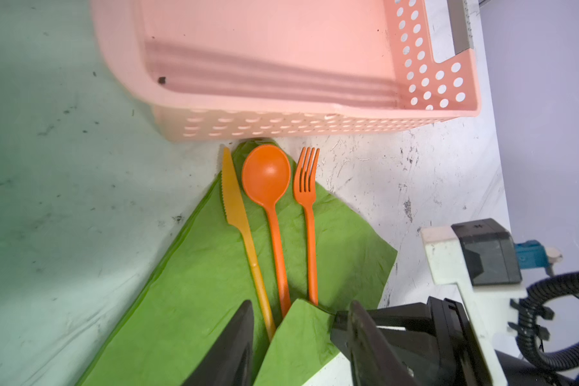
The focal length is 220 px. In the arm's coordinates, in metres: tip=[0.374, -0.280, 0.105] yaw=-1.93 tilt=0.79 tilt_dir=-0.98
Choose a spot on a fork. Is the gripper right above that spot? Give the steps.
Fork: pixel (307, 161)
Where the gripper would land: (245, 277)
Error right in the picture ~ 0.050 m
Error up in the picture ~ 0.090 m
Picture right, in the arm's axes = (cos(yaw), sin(yaw)) = (cos(-1.93), sin(-1.93)) = (-0.352, -0.936)
Picture up, in the arm's axes = (-sin(yaw), cos(yaw)) = (0.936, -0.352)
Move = error right * picture right + error up * picture up = 0.050 * (-0.352, -0.936) + 0.090 * (0.936, -0.352) = (0.067, -0.078) m
Goal = tip + move = (0.374, -0.280) + (0.067, -0.078) = (0.441, -0.358) m
Distance to move = sqrt(0.067**2 + (-0.078)**2) = 0.103 m
Lined up (within 0.02 m)? 0.103 >= 0.02, so no
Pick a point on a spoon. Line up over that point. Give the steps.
Spoon: pixel (267, 170)
Where the gripper would land: (245, 277)
Error right in the picture ~ 0.009 m
Error up in the picture ~ 0.076 m
Picture right, in the arm's axes = (cos(yaw), sin(yaw)) = (cos(-1.93), sin(-1.93)) = (-0.352, -0.936)
Picture up, in the arm's axes = (-sin(yaw), cos(yaw)) = (0.936, -0.352)
Move = error right * picture right + error up * picture up = 0.009 * (-0.352, -0.936) + 0.076 * (0.936, -0.352) = (0.068, -0.035) m
Goal = tip + move = (0.374, -0.280) + (0.068, -0.035) = (0.442, -0.315) m
Distance to move = sqrt(0.068**2 + (-0.035)**2) = 0.076 m
Lined up before moving (within 0.02 m)? 0.076 >= 0.02, so no
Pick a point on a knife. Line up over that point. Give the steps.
Knife: pixel (230, 187)
Where the gripper would land: (245, 277)
Error right in the picture ~ -0.015 m
Error up in the picture ~ 0.064 m
Picture right, in the arm's axes = (cos(yaw), sin(yaw)) = (cos(-1.93), sin(-1.93)) = (-0.352, -0.936)
Picture up, in the arm's axes = (-sin(yaw), cos(yaw)) = (0.936, -0.352)
Move = error right * picture right + error up * picture up = -0.015 * (-0.352, -0.936) + 0.064 * (0.936, -0.352) = (0.065, -0.008) m
Goal = tip + move = (0.374, -0.280) + (0.065, -0.008) = (0.439, -0.288) m
Distance to move = sqrt(0.065**2 + (-0.008)**2) = 0.065 m
Lined up before moving (within 0.02 m)? 0.065 >= 0.02, so no
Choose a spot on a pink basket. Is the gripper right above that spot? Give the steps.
Pink basket: pixel (239, 68)
Where the gripper would land: (245, 277)
Error right in the picture ~ -0.014 m
Error up in the picture ~ 0.153 m
Picture right, in the arm's axes = (cos(yaw), sin(yaw)) = (cos(-1.93), sin(-1.93)) = (-0.352, -0.936)
Picture up, in the arm's axes = (-sin(yaw), cos(yaw)) = (0.936, -0.352)
Move = error right * picture right + error up * picture up = -0.014 * (-0.352, -0.936) + 0.153 * (0.936, -0.352) = (0.148, -0.041) m
Goal = tip + move = (0.374, -0.280) + (0.148, -0.041) = (0.522, -0.321) m
Distance to move = sqrt(0.148**2 + (-0.041)**2) = 0.154 m
Lined up (within 0.02 m)? 0.154 >= 0.02, so no
